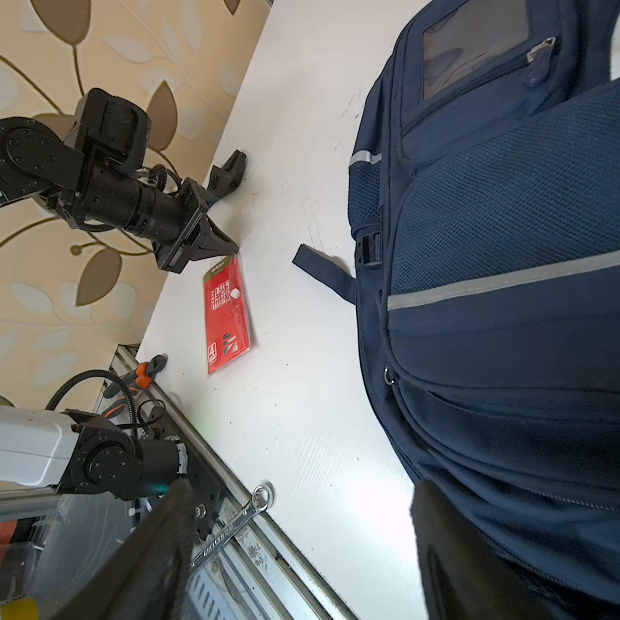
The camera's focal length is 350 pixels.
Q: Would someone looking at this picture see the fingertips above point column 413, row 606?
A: yes
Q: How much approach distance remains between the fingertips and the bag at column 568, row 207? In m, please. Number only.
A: 0.106
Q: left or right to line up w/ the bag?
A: right
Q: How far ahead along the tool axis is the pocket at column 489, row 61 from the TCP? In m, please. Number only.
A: 0.233
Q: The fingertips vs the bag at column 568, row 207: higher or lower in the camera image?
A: lower
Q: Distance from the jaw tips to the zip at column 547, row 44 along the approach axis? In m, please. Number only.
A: 0.199
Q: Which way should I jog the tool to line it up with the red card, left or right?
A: left
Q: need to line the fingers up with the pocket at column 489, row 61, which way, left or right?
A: right
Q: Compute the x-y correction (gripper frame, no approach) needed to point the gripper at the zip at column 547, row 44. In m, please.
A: right: 0.157 and up: 0.125
